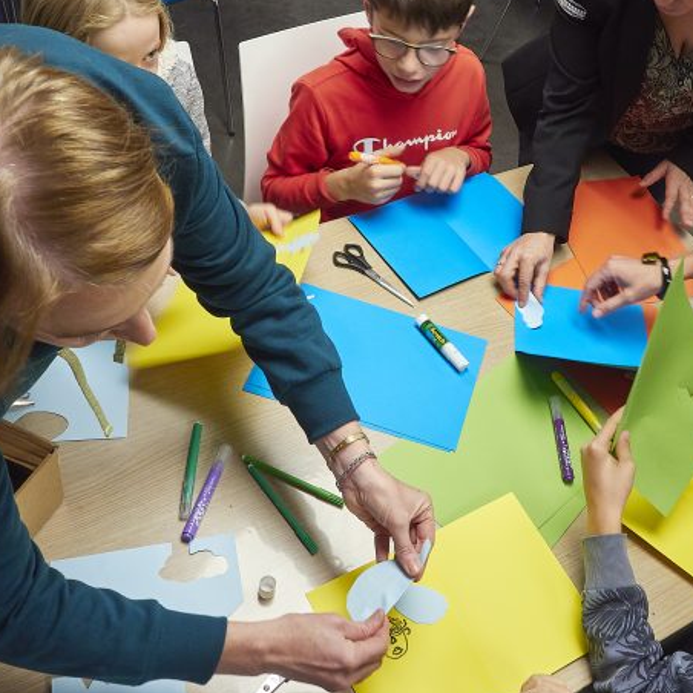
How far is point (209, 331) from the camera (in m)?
1.339
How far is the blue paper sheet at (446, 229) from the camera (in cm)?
157.7
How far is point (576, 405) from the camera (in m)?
1.339
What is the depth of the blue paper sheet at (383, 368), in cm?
133.0
